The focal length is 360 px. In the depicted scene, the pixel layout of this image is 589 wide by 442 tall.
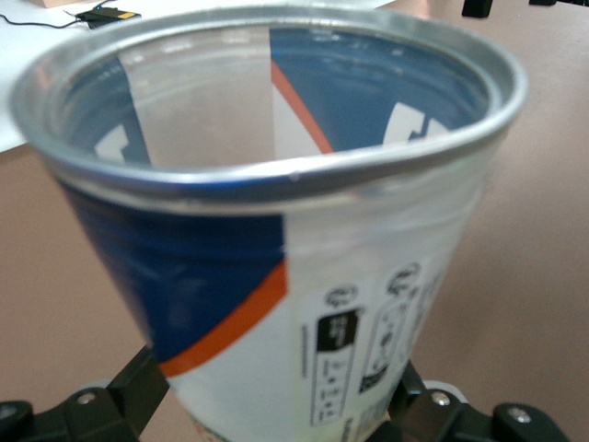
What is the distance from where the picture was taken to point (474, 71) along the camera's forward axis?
114mm

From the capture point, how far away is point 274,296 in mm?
72

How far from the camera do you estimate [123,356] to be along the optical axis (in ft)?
0.763

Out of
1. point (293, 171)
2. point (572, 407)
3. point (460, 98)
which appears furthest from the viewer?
point (572, 407)

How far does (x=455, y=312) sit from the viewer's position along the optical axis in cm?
25.9

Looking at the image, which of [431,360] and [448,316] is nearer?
[431,360]

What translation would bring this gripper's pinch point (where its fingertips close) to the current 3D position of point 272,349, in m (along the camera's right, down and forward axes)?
(0.005, -0.035, -0.086)

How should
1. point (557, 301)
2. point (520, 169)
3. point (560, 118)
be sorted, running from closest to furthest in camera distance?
point (557, 301) < point (520, 169) < point (560, 118)

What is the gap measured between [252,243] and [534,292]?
28.5cm

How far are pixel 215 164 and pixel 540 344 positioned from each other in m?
0.246

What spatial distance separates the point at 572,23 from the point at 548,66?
0.274m

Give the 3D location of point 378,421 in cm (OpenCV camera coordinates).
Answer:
(2.8, 6.7, 12.1)

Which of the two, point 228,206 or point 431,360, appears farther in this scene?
point 431,360

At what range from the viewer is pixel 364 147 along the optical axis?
14.9cm

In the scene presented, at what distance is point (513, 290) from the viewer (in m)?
0.274

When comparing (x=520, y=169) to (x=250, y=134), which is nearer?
(x=250, y=134)

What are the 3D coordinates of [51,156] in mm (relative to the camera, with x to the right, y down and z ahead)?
(-51, -14, 74)

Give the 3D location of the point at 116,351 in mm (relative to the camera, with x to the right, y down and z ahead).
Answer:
(-120, 84, 235)

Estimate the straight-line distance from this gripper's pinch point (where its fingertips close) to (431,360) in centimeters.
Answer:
12.4

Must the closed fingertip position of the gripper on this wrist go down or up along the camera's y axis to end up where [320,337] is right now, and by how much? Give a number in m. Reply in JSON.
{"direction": "up", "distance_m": 0.038}

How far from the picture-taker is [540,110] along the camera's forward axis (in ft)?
1.569

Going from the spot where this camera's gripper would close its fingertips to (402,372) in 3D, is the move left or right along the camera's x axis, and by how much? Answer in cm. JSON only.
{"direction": "right", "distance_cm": 4.6}

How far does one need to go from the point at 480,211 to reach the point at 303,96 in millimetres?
257

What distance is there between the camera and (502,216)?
0.331 m

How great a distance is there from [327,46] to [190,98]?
0.187 ft

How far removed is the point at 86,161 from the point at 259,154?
0.095 metres

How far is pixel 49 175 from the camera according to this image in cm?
36.3
